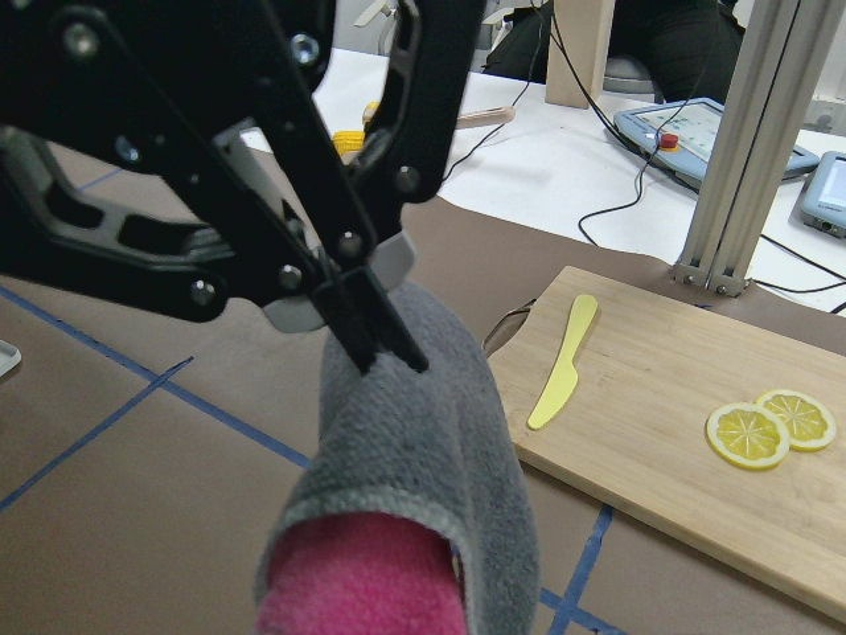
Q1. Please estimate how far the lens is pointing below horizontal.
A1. Roughly 41°.

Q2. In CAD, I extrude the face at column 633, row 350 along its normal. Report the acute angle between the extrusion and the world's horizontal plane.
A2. Roughly 90°.

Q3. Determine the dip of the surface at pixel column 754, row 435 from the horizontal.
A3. Roughly 7°.

